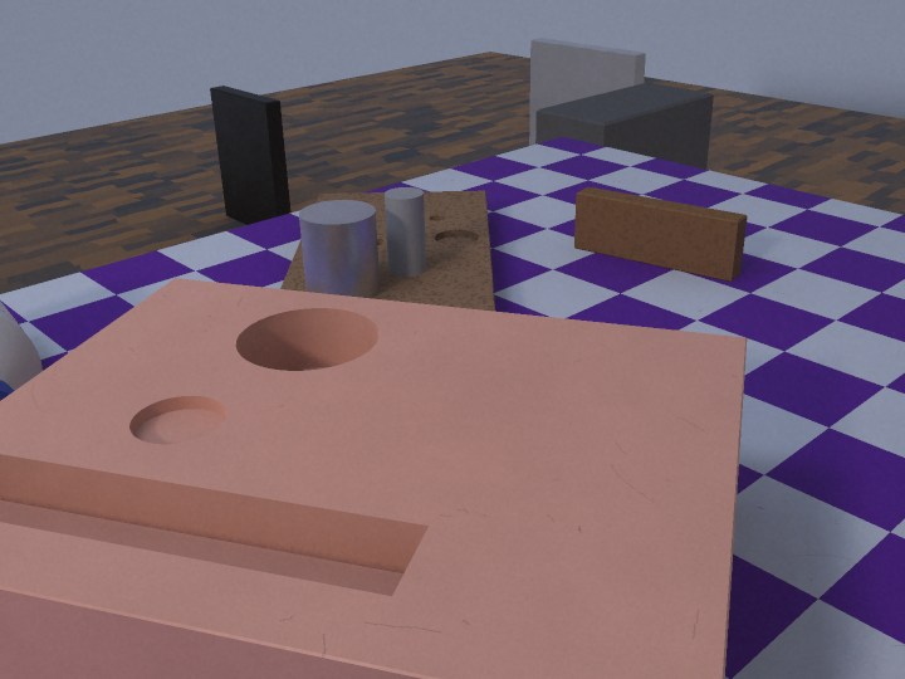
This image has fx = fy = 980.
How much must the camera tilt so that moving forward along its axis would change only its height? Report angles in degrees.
around 64 deg
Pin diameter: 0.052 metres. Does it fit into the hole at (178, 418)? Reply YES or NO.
NO
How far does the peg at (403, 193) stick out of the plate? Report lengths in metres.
around 0.041 metres
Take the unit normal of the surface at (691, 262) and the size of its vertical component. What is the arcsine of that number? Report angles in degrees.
around 0 deg
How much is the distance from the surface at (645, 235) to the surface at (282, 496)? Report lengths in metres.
around 0.337 metres
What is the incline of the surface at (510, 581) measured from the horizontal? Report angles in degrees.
around 0 deg
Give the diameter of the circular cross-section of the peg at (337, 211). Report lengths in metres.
around 0.036 metres
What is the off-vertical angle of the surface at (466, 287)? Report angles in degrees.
around 90 deg
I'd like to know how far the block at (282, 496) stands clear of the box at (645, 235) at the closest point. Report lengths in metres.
around 0.192 metres
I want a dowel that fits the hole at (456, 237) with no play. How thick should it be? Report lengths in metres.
around 0.024 metres
